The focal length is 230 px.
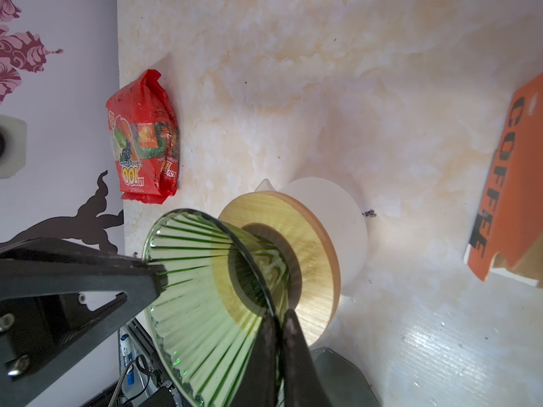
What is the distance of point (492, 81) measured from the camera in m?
0.140

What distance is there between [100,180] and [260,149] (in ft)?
1.606

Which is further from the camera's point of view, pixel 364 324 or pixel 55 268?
pixel 364 324

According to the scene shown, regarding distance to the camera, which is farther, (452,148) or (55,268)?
(452,148)

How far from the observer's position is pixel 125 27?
427 mm

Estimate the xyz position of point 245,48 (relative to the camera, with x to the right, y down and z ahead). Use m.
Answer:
(-0.029, -0.169, 0.259)

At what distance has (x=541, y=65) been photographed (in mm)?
127

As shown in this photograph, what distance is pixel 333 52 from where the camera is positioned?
0.199 meters

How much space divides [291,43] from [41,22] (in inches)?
19.69

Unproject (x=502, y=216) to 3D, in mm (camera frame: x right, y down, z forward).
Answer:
(120, 6, 115)

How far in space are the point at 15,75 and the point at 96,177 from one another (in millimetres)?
214

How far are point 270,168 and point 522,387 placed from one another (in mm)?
256

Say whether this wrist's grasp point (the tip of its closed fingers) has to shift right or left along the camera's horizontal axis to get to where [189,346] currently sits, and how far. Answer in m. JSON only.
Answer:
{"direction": "left", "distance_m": 0.049}

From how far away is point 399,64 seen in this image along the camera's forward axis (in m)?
0.170

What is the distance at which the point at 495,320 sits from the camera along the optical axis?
159mm

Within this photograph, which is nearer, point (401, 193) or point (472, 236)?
point (472, 236)

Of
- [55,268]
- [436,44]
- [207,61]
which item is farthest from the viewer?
[207,61]

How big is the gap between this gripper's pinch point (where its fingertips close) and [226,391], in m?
0.051

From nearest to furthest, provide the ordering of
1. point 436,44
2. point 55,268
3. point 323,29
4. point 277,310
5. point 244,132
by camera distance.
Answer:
1. point 277,310
2. point 55,268
3. point 436,44
4. point 323,29
5. point 244,132

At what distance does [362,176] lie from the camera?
0.658 ft

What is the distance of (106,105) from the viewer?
1.284ft

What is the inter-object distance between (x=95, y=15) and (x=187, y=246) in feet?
1.928

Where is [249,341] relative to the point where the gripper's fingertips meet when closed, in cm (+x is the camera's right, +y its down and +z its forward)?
(-1.4, 2.5, 3.4)

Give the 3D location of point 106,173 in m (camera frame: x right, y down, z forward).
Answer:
(-0.397, -0.069, 0.563)

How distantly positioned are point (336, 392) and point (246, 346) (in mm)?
180

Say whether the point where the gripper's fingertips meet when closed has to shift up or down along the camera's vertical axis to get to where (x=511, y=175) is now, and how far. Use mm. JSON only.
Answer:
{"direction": "up", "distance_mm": 60}

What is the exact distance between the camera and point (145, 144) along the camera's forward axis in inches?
13.58
